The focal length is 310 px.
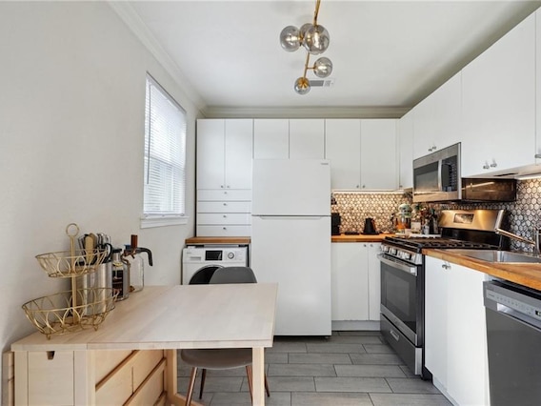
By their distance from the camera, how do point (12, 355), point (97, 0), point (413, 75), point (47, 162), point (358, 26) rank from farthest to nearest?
point (413, 75)
point (358, 26)
point (97, 0)
point (47, 162)
point (12, 355)

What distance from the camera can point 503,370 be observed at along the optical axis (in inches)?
59.0

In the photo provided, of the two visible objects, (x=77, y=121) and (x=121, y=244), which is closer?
(x=77, y=121)

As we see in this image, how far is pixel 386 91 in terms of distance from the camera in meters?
3.36

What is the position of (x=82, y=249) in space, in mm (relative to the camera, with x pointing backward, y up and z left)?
(-1506, -216, 878)

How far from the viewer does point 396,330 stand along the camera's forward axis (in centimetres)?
272

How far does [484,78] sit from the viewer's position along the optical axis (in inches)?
80.5

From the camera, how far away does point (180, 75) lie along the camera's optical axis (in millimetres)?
3013

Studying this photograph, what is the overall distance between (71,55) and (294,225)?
2.23 meters

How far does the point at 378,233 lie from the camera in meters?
3.74

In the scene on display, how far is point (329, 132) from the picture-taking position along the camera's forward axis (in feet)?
12.0

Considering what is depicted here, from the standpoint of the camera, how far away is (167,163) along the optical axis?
292cm

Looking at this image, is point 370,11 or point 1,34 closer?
point 1,34

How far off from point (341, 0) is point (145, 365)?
2375 mm

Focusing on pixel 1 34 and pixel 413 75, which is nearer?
pixel 1 34

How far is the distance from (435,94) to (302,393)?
2643 mm

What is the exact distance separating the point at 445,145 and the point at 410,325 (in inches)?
59.0

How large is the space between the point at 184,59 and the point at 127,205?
4.59 ft

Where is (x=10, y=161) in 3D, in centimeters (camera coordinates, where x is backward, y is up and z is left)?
(-120, 15, 96)

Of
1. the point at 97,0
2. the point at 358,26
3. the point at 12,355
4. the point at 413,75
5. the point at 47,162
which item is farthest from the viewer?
the point at 413,75

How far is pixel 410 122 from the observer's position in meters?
3.27

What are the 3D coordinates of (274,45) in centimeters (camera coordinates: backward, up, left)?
(-242, 121, -4)

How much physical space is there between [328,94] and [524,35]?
6.34ft
